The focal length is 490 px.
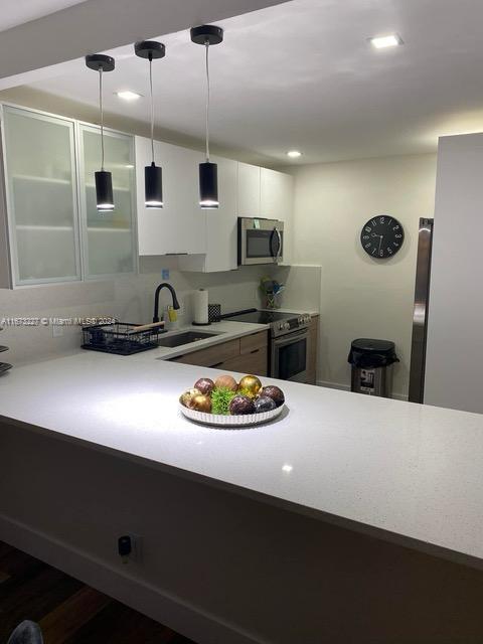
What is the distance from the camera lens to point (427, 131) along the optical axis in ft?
11.4

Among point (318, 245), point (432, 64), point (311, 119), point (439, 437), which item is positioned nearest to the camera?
point (439, 437)

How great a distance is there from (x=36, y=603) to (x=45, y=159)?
2076 millimetres

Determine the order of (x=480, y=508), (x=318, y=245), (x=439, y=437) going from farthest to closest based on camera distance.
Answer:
1. (x=318, y=245)
2. (x=439, y=437)
3. (x=480, y=508)

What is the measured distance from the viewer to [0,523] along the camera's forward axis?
259 cm

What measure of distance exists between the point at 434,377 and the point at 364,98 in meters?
1.72

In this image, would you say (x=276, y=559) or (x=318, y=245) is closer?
(x=276, y=559)

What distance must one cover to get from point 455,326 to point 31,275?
2.43 m

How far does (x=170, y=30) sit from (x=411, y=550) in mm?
1826

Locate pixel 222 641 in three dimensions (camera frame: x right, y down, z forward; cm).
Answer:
(-7, 124, 190)

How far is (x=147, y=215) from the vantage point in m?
3.15

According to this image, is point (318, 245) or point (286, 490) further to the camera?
point (318, 245)

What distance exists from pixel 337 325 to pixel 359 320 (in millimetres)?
242

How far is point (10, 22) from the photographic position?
6.26ft

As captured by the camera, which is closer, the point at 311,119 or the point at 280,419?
the point at 280,419

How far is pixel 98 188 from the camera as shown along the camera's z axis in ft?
6.74

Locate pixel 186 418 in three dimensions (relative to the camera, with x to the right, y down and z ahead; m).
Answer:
(-0.21, 0.37, 1.89)

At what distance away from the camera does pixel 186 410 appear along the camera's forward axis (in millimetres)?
1851

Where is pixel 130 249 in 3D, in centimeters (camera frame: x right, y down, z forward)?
(-69, -45, 305)

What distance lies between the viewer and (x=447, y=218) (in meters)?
2.92

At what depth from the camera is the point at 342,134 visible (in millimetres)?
3566

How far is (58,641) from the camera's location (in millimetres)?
1954

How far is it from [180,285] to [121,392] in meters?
1.91
